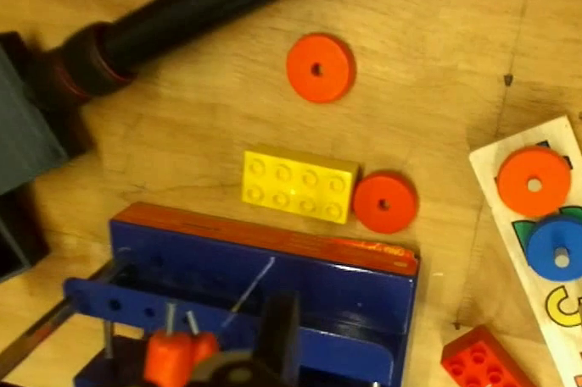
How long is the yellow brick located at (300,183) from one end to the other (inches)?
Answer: ~2.5 inches
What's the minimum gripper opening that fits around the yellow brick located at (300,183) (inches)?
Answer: ~1.4 inches
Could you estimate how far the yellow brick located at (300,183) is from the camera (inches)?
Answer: ~14.0 inches
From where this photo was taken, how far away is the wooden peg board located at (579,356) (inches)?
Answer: ~14.5 inches
